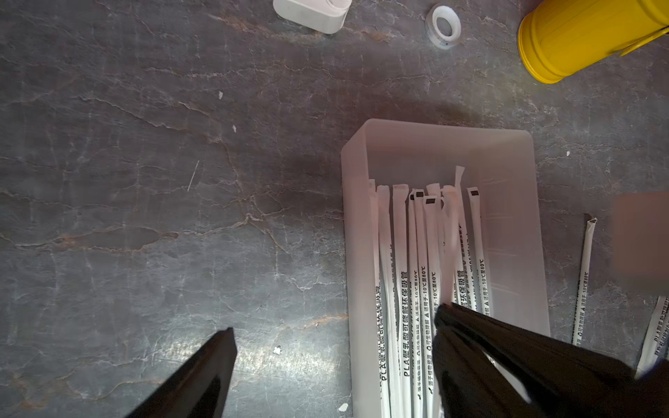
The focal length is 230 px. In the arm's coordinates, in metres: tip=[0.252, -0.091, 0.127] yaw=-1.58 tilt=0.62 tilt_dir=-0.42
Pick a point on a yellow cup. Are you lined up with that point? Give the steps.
Yellow cup: pixel (572, 32)
Going straight down, the gripper lands at: (295, 280)
Offset right in the picture: about 0.297 m
Offset up in the picture: about 0.244 m
Picture right, in the arm's axes = (cos(yaw), sin(yaw)) = (cos(-1.58), sin(-1.58)) = (-0.009, -1.000)
Picture up, in the arm's axes = (-sin(yaw), cos(yaw)) = (1.000, -0.009)
Move = offset right * picture right + offset up * picture up = 0.297 * (-0.009, -1.000) + 0.244 * (1.000, -0.009) = (0.241, -0.299) m
New position = tip + move = (0.252, -0.091) + (0.241, -0.299) = (0.493, -0.390) m
Length of the move = sqrt(0.241^2 + (-0.299)^2) = 0.384 m
Lined up (within 0.02 m)? 0.384 >= 0.02, so no
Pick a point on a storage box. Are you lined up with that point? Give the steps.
Storage box: pixel (421, 159)
Going straight down, the gripper lands at: (295, 280)
Offset right in the picture: about 0.132 m
Offset up in the picture: about 0.111 m
Picture right, in the arm's axes = (cos(yaw), sin(yaw)) = (cos(-1.58), sin(-1.58)) = (-0.009, -1.000)
Picture up, in the arm's axes = (-sin(yaw), cos(yaw)) = (1.000, -0.009)
Move = offset right * picture right + offset up * picture up = 0.132 * (-0.009, -1.000) + 0.111 * (1.000, -0.009) = (0.110, -0.133) m
New position = tip + move = (0.252, -0.091) + (0.110, -0.133) = (0.362, -0.224) m
Length of the move = sqrt(0.110^2 + (-0.133)^2) = 0.173 m
Lined up (within 0.02 m)? 0.173 >= 0.02, so no
